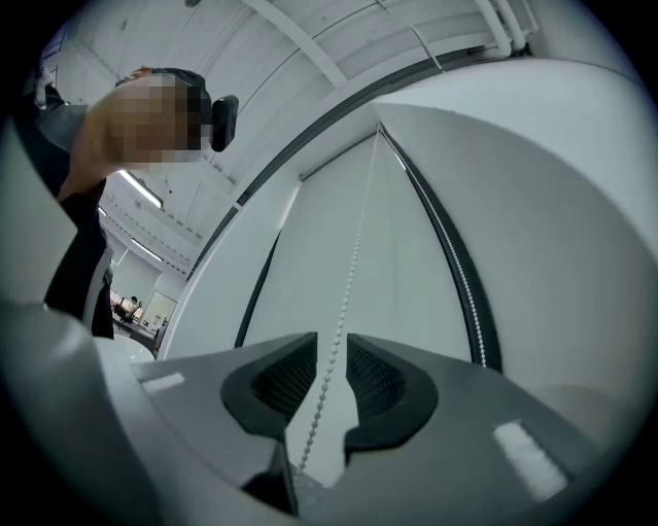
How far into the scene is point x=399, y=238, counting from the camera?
Looks like 34.4 centimetres.
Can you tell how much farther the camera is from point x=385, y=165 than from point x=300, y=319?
It's 13.5 centimetres deeper.
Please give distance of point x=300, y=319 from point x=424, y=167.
Somewhere around 57.5 centimetres.
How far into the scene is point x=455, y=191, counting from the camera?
I'd estimate 27.4 centimetres.
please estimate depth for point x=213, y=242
Roughly 235.9 centimetres from the viewpoint.
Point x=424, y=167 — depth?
Looks like 37.7 centimetres.
